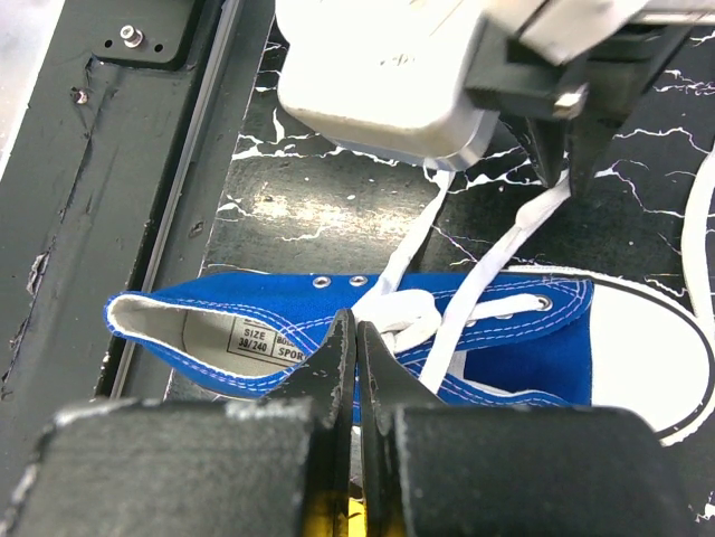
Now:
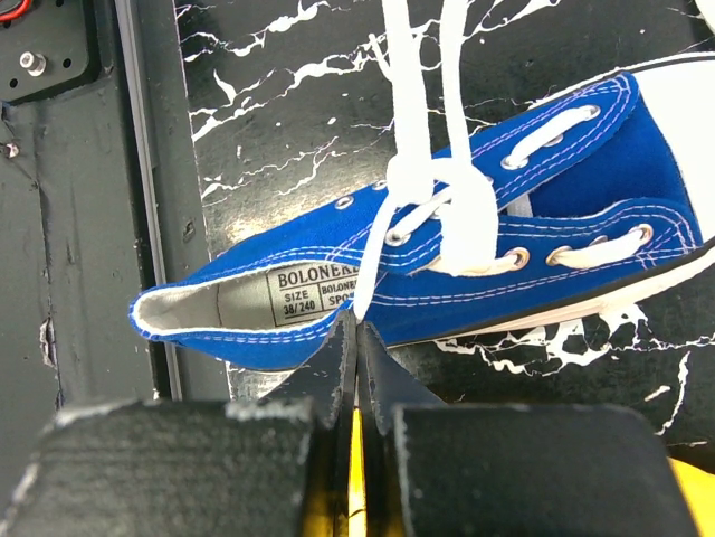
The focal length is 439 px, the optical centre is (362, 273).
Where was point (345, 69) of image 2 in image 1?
[380, 159]
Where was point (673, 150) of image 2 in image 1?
[592, 366]
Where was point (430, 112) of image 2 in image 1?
[433, 228]
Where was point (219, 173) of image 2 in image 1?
[241, 197]
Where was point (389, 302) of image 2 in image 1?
hidden
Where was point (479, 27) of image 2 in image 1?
[504, 176]
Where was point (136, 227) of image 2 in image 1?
[154, 209]
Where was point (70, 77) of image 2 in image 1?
[156, 61]
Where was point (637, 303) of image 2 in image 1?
hidden
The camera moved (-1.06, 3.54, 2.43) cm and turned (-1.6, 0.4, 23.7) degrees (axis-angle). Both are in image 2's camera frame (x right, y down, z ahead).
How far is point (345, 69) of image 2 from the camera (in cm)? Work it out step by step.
Match in image 1: (380, 159)
Lens distortion: small
Corrected for the turn = (380, 159) rotated by (1.6, -0.4, -23.7) degrees = (327, 149)
Shift in y = 149 - 69 = 80 px
Pixels from centre = 149 - 273 = -124 px
Depth = (focal length * move down - pixels from centre * move ahead) / shift = (439 * 3.54 - (-124) * 2.43) / 80 = (1554.06 - (-301.32)) / 80 = 1855.38 / 80 = 23.2 cm
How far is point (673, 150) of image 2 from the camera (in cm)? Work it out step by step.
Match in image 1: (592, 366)
Lens distortion: small
Corrected for the turn = (592, 366) rotated by (1.6, -0.4, -23.7) degrees = (603, 254)
Shift in y = 254 - 150 = 104 px
Pixels from centre = 254 - 273 = -19 px
Depth = (focal length * move down - pixels from centre * move ahead) / shift = (439 * 3.54 - (-19) * 2.43) / 104 = (1554.06 - (-46.17)) / 104 = 1600.23 / 104 = 15.4 cm
